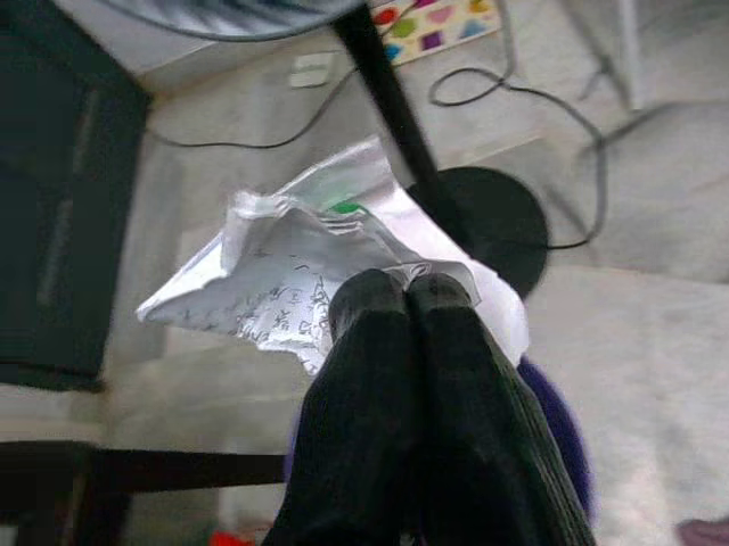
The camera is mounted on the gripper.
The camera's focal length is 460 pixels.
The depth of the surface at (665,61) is 73.9 centimetres.
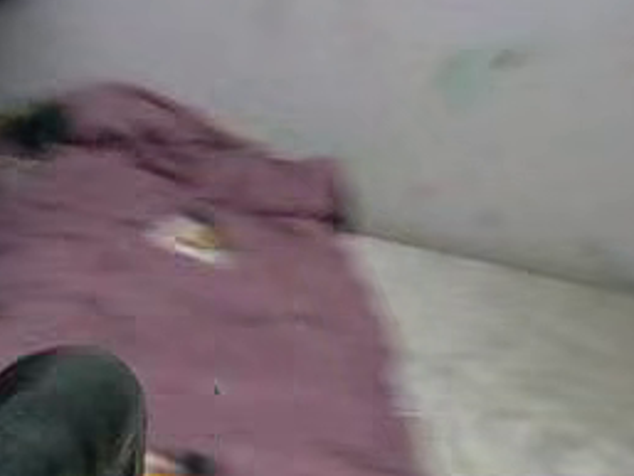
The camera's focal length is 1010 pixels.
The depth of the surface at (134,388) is 9.7 centimetres.
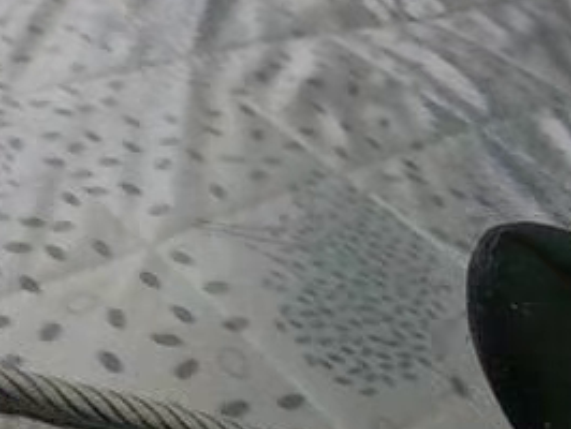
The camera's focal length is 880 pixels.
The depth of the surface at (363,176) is 35.7 centimetres.
